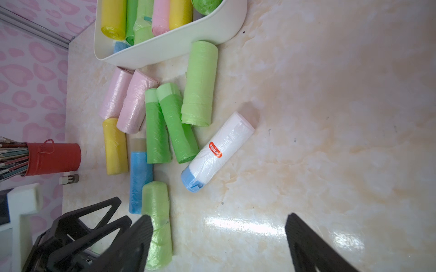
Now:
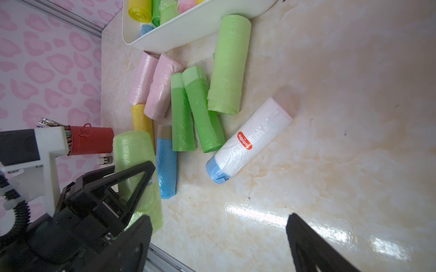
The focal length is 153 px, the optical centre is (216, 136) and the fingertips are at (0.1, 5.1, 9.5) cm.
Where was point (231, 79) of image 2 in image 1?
[202, 96]
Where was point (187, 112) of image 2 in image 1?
[162, 125]
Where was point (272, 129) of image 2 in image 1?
[238, 138]
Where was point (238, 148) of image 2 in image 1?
[210, 157]
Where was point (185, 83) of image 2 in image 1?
[159, 98]
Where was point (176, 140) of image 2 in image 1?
[150, 152]
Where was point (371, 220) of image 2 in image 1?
[318, 210]
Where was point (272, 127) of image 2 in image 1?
[237, 137]
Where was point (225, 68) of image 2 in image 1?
[197, 85]
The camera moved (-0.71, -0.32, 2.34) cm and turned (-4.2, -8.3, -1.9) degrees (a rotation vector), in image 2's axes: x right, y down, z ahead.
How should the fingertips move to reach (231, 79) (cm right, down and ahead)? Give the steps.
In image 1: (202, 96)
Lens distortion: small
Corrected for the turn = (202, 96) rotated by (4.2, 8.3, 1.9) degrees = (226, 84)
Disparity in x = 226 − 231 = -5 px, too small to triangulate
Depth by eye ≈ 23.4 cm
Right of the camera ≈ 2.4 cm
Down from the camera ≈ -8.1 cm
Offset = (right, down, depth) − fingertips = (2.4, -8.1, 23.4) − (0.1, 5.1, 9.5) = (2.3, -13.2, 13.9) cm
Between the fingers? no
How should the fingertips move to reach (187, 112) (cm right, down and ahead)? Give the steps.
In image 1: (162, 125)
Lens distortion: small
Corrected for the turn = (162, 125) rotated by (4.2, 8.3, 1.9) degrees = (186, 113)
Disparity in x = 186 − 187 = -1 px, too small to triangulate
Depth by eye ≈ 30.8 cm
Right of the camera ≈ -5.7 cm
Down from the camera ≈ -4.5 cm
Offset = (right, down, depth) − fingertips = (-5.7, -4.5, 30.8) − (0.1, 5.1, 9.5) = (-5.8, -9.6, 21.3) cm
Between the fingers? no
